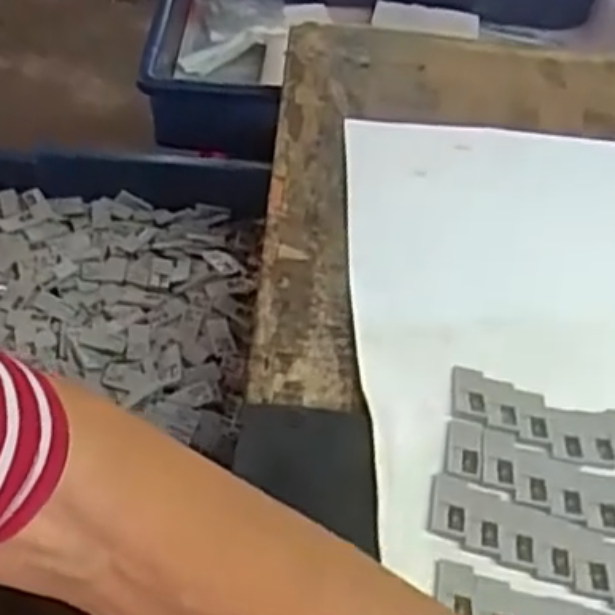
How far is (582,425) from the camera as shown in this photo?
1.374 feet

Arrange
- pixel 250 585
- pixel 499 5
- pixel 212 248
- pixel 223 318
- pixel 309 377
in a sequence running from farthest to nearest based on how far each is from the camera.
1. pixel 499 5
2. pixel 212 248
3. pixel 223 318
4. pixel 309 377
5. pixel 250 585

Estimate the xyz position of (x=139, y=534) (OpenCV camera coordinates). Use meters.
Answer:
(-0.049, 0.065, 0.262)

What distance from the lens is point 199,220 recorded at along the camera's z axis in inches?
27.66

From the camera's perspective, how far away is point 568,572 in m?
0.369

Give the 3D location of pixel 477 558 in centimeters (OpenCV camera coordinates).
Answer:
(6.3, 9.5, 36.6)

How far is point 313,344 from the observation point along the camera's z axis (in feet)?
1.435

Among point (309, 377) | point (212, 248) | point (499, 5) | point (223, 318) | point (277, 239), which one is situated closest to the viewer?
point (309, 377)

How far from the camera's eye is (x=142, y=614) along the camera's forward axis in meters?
0.273

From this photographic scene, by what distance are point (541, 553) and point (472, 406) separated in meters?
0.071

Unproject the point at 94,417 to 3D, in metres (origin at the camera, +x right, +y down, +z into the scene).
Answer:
(-0.066, 0.034, 0.280)

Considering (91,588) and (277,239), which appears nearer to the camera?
(91,588)

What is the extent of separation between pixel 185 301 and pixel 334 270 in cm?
18.2

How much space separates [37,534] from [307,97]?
1.287 feet

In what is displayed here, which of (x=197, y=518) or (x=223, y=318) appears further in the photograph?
(x=223, y=318)

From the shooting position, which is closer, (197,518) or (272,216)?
(197,518)

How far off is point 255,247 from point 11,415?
1.460 ft

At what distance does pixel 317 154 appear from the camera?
550mm

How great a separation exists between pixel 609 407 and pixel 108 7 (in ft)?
7.063

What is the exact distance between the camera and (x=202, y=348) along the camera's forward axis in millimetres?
591

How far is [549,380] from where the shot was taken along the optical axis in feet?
1.413

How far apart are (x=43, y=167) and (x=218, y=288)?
17.9 centimetres

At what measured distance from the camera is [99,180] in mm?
700
